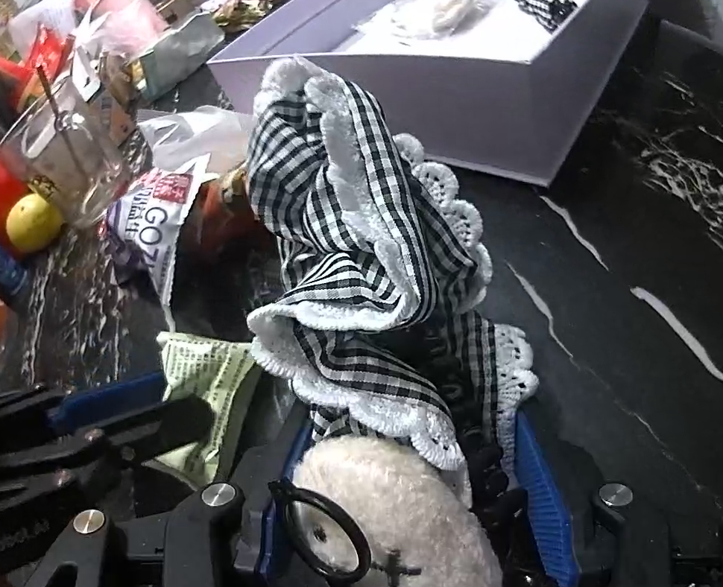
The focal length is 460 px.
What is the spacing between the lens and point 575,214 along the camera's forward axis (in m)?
0.165

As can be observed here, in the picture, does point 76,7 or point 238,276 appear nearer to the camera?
point 238,276

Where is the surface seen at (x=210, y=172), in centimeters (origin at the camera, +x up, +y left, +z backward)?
(5.6, 7.3, -20.5)

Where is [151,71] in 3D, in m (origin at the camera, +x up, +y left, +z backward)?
(0.242, 0.241, -0.432)

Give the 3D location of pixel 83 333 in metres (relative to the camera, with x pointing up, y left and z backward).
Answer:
(-0.026, 0.182, -0.260)

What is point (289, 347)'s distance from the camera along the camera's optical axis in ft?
0.297

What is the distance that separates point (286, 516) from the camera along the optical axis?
78mm

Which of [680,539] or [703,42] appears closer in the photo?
[680,539]

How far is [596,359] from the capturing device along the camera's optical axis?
133 mm

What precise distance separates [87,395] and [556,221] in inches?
8.07

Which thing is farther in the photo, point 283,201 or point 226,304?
point 226,304

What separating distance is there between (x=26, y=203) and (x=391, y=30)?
352 millimetres

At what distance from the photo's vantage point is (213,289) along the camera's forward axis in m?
0.225

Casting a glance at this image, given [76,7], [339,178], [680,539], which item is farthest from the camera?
[76,7]

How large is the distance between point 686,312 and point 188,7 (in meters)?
0.708

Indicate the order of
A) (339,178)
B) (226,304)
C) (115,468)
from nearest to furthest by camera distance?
(339,178), (115,468), (226,304)

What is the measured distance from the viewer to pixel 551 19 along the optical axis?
0.230 metres

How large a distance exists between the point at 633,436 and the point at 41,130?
38.8cm

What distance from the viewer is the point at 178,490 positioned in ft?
0.551

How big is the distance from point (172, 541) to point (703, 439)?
139mm

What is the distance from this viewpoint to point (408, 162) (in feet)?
0.334

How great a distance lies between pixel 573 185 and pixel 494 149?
1.45 inches

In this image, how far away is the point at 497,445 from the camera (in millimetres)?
104
